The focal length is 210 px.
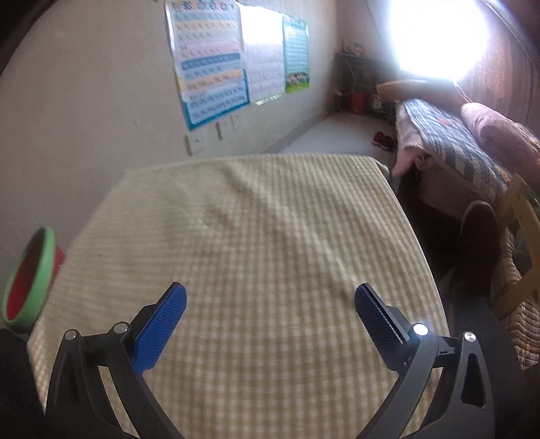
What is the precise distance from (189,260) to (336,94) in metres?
2.415

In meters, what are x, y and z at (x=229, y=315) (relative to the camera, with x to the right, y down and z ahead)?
(-0.037, 0.079, 0.174)

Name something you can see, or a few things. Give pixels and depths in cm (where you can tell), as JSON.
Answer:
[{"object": "table", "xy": [253, 236], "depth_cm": 23.9}, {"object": "wooden chair", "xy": [538, 239]}, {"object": "bed", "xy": [455, 142]}]

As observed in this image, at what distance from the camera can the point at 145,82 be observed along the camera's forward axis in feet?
1.462

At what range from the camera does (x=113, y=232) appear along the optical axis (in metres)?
0.257

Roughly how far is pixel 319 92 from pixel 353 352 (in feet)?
6.541

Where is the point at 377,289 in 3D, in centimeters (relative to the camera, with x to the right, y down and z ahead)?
(10.6, 6.1, 18.0)

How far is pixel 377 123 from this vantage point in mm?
1831

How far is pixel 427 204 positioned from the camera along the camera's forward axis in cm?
42.3

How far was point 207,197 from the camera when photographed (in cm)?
29.6

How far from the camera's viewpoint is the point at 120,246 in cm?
23.6

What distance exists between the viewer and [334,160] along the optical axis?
0.352 metres

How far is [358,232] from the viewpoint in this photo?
232 mm

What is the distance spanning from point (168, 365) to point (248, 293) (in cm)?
10.5

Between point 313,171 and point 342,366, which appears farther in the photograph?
point 313,171

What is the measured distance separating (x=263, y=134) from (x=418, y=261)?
3.699 feet

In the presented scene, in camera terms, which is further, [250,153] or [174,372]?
[250,153]

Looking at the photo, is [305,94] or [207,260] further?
[305,94]
